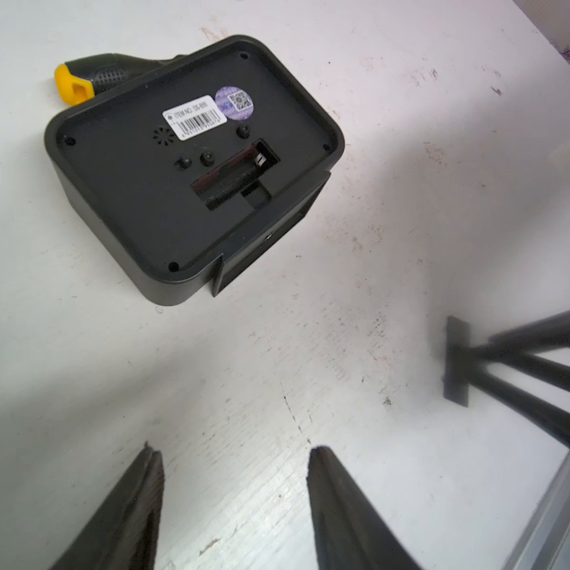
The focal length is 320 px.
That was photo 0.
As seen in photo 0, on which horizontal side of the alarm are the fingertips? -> right
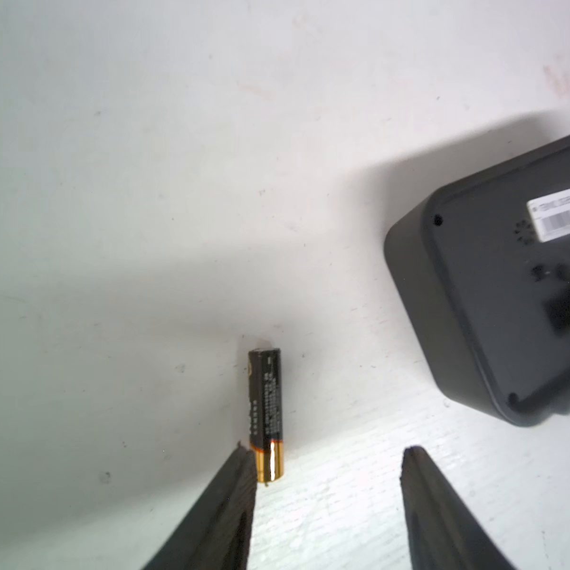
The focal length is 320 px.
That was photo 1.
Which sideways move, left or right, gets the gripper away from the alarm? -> left
